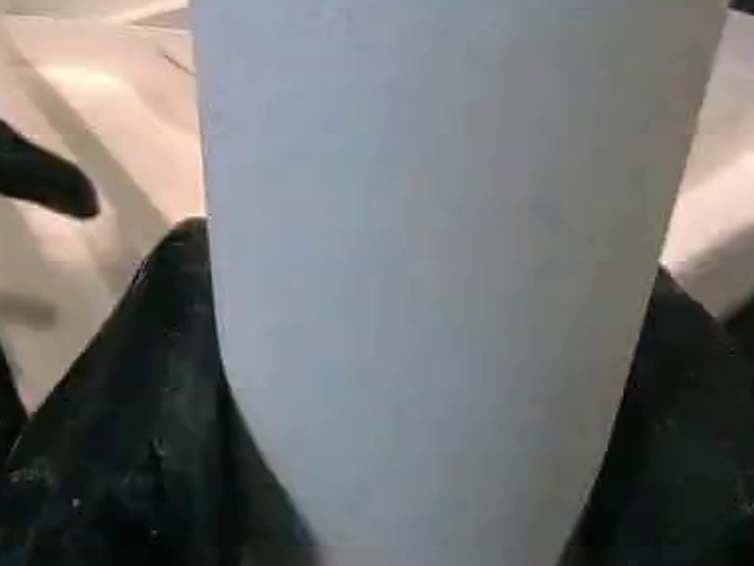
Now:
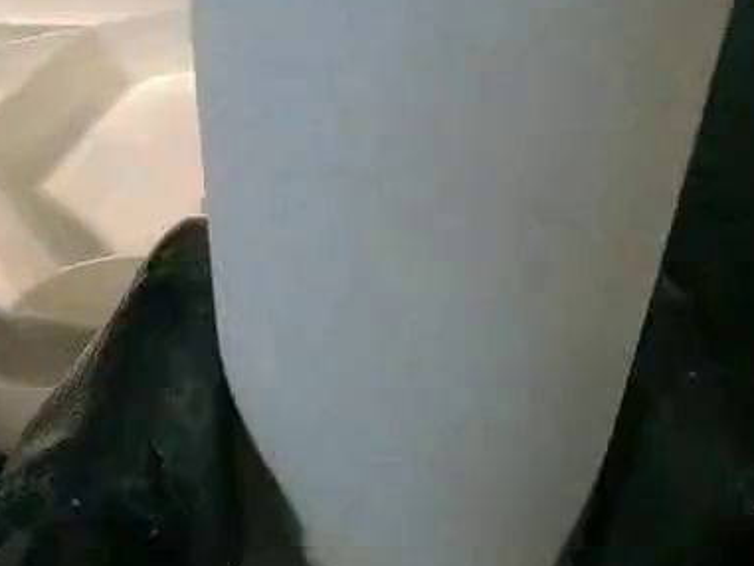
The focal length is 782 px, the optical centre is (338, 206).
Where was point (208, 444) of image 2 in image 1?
on the gripper
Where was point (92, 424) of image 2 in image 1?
on the gripper
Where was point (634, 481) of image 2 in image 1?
on the gripper
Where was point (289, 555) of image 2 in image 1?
on the gripper
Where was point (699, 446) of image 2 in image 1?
on the gripper
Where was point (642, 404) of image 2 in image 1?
on the gripper
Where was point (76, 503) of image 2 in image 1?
on the gripper
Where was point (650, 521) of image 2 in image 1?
on the gripper
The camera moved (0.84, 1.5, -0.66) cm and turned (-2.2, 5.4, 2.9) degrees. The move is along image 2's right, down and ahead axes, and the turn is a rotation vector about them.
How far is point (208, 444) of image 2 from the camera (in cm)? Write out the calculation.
Match in image 1: it moves with the camera, so can't triangulate
Estimated depth ≈ 6.7 cm
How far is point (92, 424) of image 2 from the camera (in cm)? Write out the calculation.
Match in image 1: it moves with the camera, so can't triangulate
Estimated depth ≈ 6.1 cm
